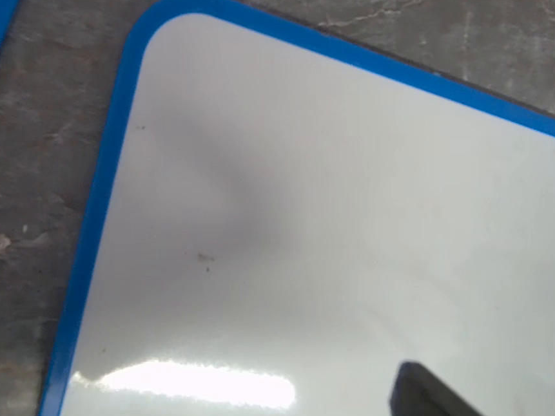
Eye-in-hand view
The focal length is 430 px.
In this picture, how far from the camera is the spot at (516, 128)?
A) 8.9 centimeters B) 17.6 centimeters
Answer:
B
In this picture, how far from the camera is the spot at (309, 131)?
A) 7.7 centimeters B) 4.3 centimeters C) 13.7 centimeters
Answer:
C
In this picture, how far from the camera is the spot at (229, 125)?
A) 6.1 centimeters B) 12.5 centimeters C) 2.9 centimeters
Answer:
B
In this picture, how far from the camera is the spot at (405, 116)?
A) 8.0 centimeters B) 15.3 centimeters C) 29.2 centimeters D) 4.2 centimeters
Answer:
B
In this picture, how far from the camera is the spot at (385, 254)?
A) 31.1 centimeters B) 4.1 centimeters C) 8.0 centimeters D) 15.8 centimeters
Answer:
D
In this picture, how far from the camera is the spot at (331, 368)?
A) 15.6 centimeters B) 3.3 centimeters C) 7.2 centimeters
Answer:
A
